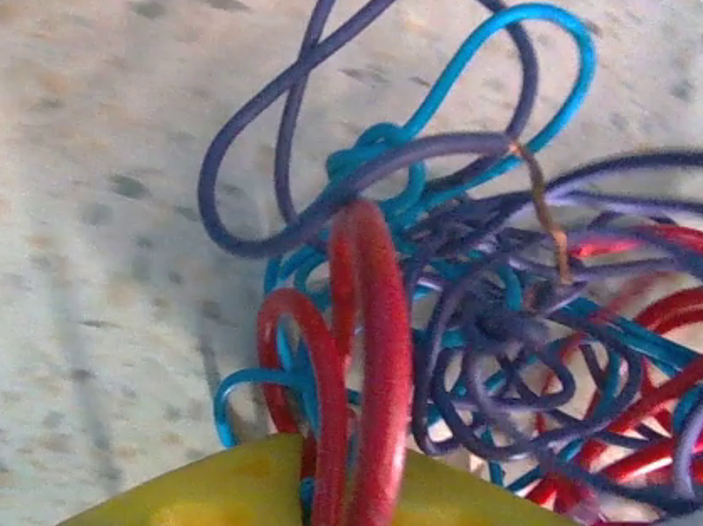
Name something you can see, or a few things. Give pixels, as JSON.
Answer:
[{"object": "cables", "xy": [530, 331]}]

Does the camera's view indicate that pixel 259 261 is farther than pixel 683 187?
No

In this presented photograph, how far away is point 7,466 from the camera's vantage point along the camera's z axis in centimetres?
9.0

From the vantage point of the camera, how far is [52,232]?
0.090 m

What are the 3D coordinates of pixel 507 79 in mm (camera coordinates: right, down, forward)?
(26, -31, 109)

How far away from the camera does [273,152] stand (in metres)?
0.099

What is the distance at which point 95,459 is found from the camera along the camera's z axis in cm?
9.4

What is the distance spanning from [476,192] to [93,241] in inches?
2.39

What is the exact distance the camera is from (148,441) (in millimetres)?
96

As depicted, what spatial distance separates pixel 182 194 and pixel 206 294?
0.015 m

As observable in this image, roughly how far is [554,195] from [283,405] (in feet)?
0.187

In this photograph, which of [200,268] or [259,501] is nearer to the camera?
[259,501]

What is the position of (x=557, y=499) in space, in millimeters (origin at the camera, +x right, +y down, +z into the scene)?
(33, 38, 108)

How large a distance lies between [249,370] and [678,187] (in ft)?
0.270

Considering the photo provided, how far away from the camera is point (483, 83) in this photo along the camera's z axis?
0.108 meters

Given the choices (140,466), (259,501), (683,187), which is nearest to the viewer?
(259,501)

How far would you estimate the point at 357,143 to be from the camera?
0.335 ft

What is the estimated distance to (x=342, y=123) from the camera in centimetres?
10.1
